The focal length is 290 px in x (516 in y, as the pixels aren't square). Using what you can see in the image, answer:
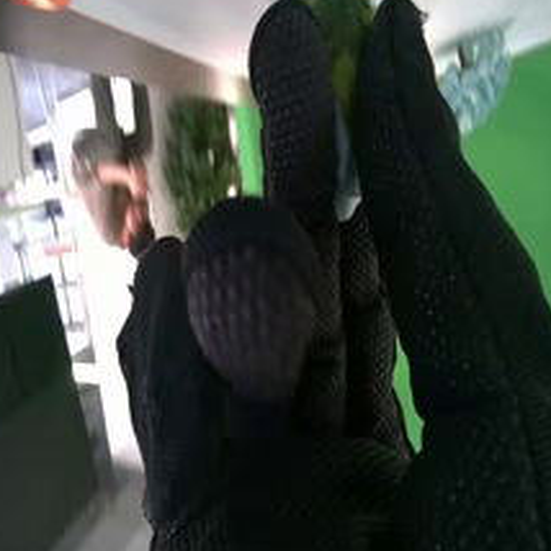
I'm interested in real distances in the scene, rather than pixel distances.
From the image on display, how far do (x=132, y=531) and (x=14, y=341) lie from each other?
2526 mm

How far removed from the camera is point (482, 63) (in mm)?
183

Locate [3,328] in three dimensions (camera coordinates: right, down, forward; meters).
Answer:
(-0.572, 0.062, 0.602)

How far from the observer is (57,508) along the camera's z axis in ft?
2.159

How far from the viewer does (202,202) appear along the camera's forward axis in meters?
2.786

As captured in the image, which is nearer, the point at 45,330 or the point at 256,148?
the point at 45,330

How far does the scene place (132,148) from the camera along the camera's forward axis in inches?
82.42

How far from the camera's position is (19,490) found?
0.592 metres

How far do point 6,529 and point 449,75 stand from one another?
2.706 feet

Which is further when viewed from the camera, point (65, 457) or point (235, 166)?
point (235, 166)

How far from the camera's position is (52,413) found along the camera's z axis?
0.671 metres

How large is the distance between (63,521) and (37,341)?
0.242 m

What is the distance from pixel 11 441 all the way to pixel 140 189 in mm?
1631

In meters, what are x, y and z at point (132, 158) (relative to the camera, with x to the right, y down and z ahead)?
(-1.042, -0.481, 2.095)

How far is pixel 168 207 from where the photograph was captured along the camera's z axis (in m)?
2.843

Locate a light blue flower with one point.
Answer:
(477, 78)

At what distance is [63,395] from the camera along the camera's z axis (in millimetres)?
699

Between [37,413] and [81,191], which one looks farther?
[81,191]
